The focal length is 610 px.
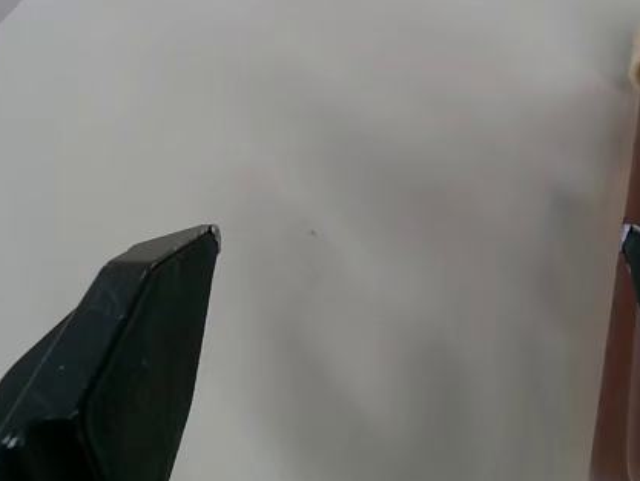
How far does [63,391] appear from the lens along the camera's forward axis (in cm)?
6.4

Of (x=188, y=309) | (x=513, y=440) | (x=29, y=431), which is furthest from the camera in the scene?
(x=513, y=440)

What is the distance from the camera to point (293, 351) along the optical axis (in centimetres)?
15.3

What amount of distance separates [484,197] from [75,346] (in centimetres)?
10.9

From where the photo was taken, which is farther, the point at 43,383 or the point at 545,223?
the point at 545,223

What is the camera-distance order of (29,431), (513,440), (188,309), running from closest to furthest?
(29,431) < (188,309) < (513,440)

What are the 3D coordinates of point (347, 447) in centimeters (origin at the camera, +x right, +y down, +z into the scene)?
(0.7, 4.8, 14.2)

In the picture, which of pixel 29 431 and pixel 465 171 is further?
pixel 465 171

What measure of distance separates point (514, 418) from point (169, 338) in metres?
0.084

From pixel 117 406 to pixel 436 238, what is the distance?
100 millimetres

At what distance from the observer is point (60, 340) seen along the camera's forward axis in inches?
2.73

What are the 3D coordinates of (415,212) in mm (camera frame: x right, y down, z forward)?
(25, -7, 156)

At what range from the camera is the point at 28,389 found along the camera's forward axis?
0.065m

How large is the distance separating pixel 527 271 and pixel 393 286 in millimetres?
33

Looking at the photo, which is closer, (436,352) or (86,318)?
(86,318)

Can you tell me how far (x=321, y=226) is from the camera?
16.3 cm

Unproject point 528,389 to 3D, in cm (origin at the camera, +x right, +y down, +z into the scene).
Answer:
(4.7, 3.3, 13.3)

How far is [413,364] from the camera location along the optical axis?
14.4 centimetres

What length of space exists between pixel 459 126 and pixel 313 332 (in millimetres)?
66

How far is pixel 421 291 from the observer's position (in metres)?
0.149

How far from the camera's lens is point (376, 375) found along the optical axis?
5.73 inches

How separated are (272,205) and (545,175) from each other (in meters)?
0.073

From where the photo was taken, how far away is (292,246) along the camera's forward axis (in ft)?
0.536
